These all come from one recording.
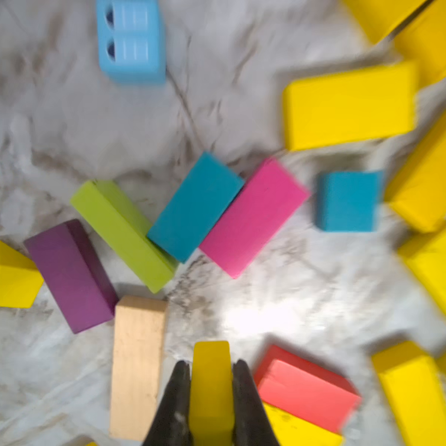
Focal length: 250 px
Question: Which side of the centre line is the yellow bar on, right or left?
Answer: right

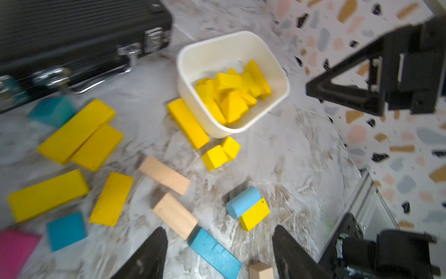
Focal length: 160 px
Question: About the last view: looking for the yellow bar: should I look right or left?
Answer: left

